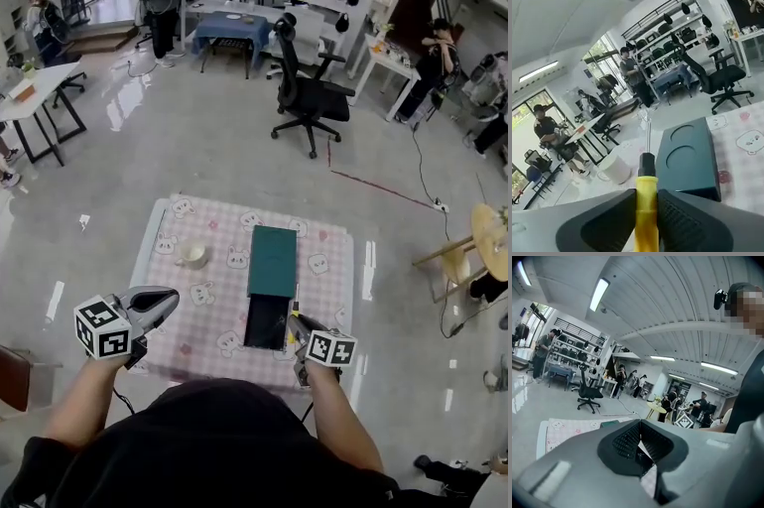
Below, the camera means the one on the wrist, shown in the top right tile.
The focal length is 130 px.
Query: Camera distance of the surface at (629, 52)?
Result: 281 centimeters.
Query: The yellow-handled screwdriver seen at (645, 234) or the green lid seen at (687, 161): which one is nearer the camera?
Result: The yellow-handled screwdriver.
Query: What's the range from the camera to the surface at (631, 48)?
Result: 292 centimeters.
